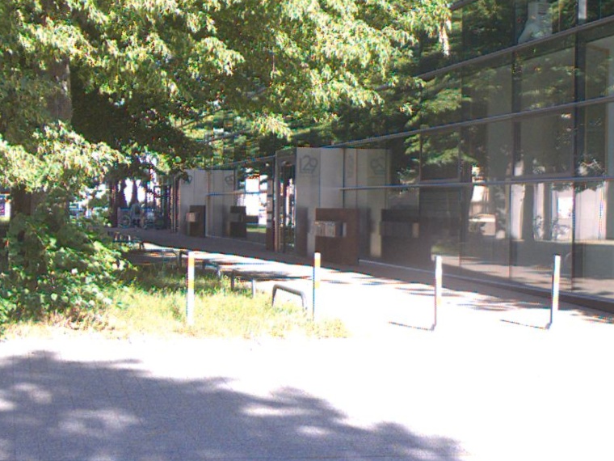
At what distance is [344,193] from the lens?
33448mm

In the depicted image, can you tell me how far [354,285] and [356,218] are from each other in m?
5.87

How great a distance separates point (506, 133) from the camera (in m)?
25.0

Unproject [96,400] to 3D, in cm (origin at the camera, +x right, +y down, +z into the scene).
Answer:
(-177, 136, 1094)

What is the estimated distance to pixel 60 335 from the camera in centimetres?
1474

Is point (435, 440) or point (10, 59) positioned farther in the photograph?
point (10, 59)

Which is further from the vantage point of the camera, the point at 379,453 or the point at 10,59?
the point at 10,59

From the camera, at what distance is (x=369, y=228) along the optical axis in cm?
3370

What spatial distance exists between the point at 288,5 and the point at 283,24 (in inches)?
35.1

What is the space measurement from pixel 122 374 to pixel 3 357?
1.62m

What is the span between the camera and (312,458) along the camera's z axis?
9088 mm

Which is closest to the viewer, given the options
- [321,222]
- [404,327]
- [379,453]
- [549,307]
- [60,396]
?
[379,453]

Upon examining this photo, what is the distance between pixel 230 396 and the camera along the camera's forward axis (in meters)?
11.3

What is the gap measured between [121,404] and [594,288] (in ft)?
45.7

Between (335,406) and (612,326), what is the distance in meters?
6.90

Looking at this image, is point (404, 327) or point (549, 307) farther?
point (549, 307)

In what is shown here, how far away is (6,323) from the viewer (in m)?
14.7

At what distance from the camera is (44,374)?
12.2m

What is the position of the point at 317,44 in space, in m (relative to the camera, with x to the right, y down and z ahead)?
(0.13, -2.25, 16.61)

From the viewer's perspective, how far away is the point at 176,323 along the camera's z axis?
51.0 feet

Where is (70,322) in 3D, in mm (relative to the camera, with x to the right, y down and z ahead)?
(-2733, 1008, 15077)

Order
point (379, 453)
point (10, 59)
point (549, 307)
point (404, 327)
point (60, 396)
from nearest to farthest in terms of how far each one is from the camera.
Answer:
point (379, 453) < point (60, 396) < point (10, 59) < point (404, 327) < point (549, 307)

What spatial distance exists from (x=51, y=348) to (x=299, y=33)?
4.76 metres
